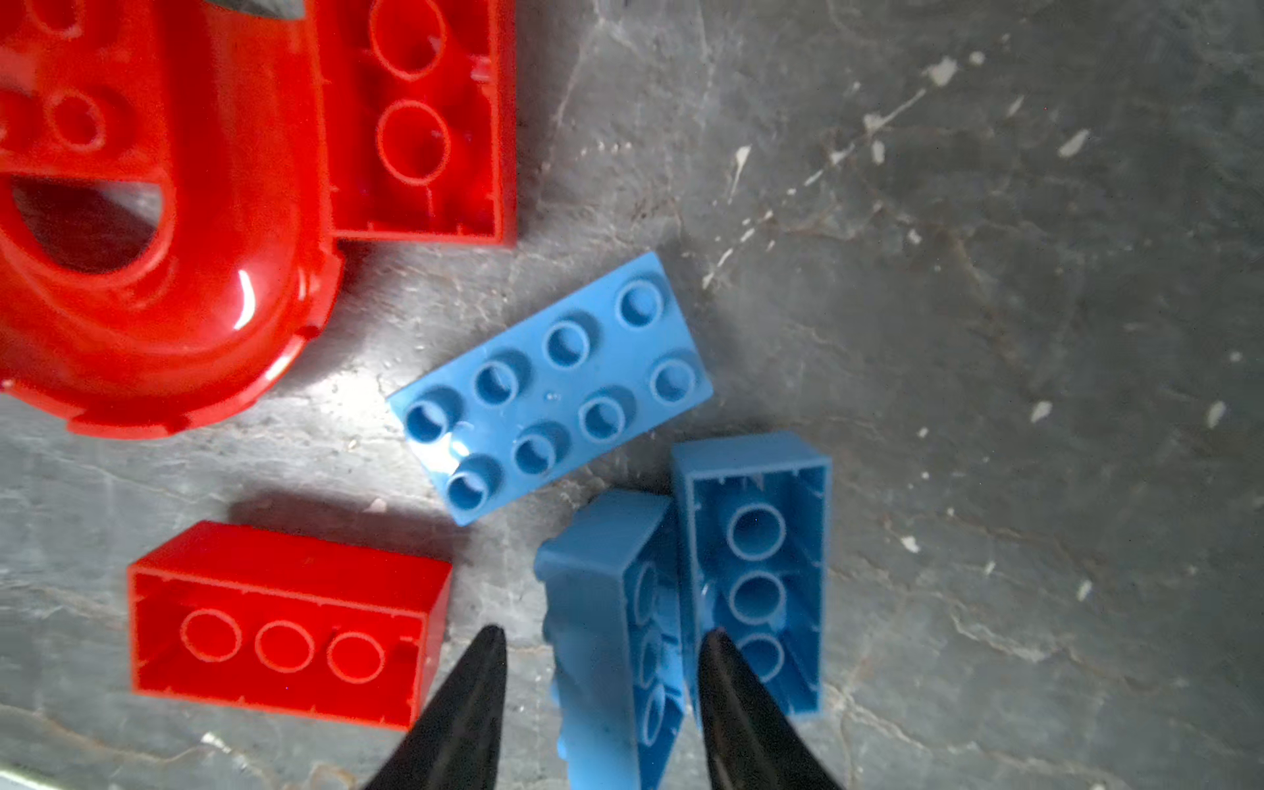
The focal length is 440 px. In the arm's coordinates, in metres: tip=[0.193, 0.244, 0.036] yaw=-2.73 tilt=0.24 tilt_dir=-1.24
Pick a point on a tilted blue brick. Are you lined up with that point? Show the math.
Tilted blue brick: pixel (594, 581)
Where the gripper would land: (603, 647)
Gap right in the image: about -0.002 m
Gap up in the image: about 0.018 m
Image right, in the arm's axes = (cos(yaw), sin(yaw)) = (cos(-2.73), sin(-2.73)) = (-0.916, -0.400)
Image up, in the arm's axes = (-sin(yaw), cos(yaw)) = (0.400, -0.916)
Move = gap right * image right + gap up * image up = -0.002 * (-0.916, -0.400) + 0.018 * (0.400, -0.916) = (0.009, -0.016) m
New position = tip + move = (0.193, 0.244) + (0.009, -0.016) = (0.202, 0.228) m
Distance to move = sqrt(0.009^2 + (-0.016)^2) = 0.018 m
Lined up (within 0.02 m)? 0.018 < 0.02, so yes
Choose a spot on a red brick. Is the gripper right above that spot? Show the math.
Red brick: pixel (287, 616)
Where the gripper would land: (603, 647)
Gap right in the image: about -0.072 m
Gap up in the image: about 0.002 m
Image right, in the arm's axes = (cos(yaw), sin(yaw)) = (cos(-2.73), sin(-2.73)) = (-0.916, -0.400)
Image up, in the arm's axes = (-sin(yaw), cos(yaw)) = (0.400, -0.916)
Move = gap right * image right + gap up * image up = -0.072 * (-0.916, -0.400) + 0.002 * (0.400, -0.916) = (0.067, 0.027) m
New position = tip + move = (0.193, 0.244) + (0.067, 0.027) = (0.260, 0.271) m
Distance to move = sqrt(0.067^2 + 0.027^2) = 0.072 m
Lined up (within 0.02 m)? 0.072 >= 0.02, so no
